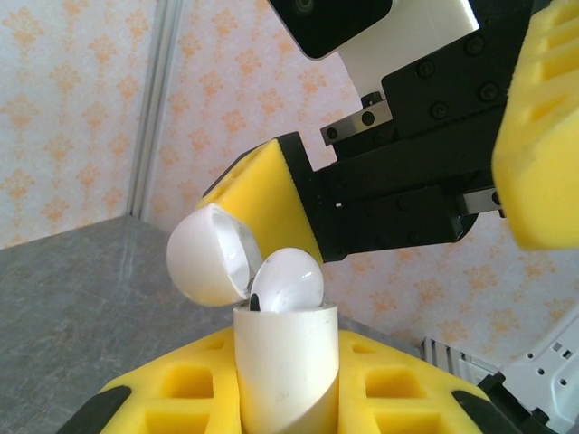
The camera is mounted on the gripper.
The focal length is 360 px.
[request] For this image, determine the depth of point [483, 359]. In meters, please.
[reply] It's about 0.685 m away.
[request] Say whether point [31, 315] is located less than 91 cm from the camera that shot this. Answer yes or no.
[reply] Yes
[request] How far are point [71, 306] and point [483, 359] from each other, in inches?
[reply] 28.8 in
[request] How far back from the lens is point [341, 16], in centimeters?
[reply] 13.2 cm from the camera.
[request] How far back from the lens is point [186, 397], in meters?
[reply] Close to 0.071 m.
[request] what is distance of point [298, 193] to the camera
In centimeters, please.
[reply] Roughly 15.2 cm.
